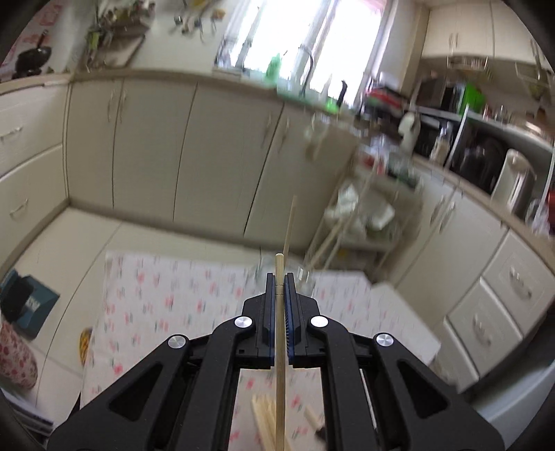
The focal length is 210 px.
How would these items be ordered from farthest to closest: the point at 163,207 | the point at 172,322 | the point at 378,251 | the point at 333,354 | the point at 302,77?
the point at 302,77
the point at 378,251
the point at 163,207
the point at 172,322
the point at 333,354

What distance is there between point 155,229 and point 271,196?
0.635m

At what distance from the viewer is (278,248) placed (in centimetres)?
116.7

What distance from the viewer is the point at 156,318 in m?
0.235

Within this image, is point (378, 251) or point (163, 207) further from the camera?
point (378, 251)

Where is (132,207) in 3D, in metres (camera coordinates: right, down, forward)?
(-0.745, -0.094, 0.930)

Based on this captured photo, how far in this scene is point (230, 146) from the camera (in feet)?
2.791

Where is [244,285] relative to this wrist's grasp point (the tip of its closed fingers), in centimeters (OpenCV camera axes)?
(-5.2, 6.6, 21.7)

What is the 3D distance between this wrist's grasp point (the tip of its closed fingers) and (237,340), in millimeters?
63

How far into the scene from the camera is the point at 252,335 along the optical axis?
0.075 meters

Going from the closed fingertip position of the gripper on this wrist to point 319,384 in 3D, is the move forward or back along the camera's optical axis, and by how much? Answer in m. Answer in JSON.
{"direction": "forward", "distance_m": 0.094}

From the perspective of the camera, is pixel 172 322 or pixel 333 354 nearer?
pixel 333 354

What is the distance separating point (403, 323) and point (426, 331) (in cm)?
12.8

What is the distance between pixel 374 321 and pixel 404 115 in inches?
49.55

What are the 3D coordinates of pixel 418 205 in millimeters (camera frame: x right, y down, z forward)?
(686, -97, 864)

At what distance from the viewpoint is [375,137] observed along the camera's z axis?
2.772ft

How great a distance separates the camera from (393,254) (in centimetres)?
101.0

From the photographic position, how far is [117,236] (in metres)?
0.859

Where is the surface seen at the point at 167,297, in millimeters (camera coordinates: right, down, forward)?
(-157, 104, 269)

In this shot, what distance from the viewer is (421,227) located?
863 millimetres

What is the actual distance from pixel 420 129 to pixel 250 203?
1167mm

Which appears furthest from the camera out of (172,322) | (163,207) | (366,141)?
(163,207)

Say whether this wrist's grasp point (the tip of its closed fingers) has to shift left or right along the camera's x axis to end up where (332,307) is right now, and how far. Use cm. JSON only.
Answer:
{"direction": "right", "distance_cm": 10.3}

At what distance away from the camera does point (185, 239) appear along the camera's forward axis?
1.034 m

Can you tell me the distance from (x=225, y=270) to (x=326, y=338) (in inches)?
12.27

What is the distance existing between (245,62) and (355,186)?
113.6 cm
